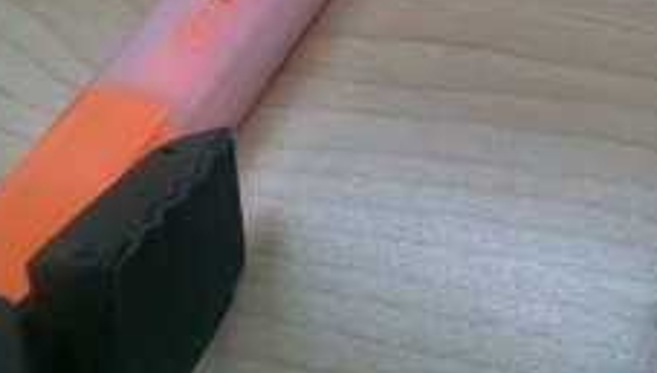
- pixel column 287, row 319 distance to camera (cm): 10.3
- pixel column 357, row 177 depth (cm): 11.1
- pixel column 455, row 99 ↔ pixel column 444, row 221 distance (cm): 2.4
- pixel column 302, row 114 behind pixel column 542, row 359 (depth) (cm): 2.3
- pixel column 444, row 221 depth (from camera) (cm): 10.6
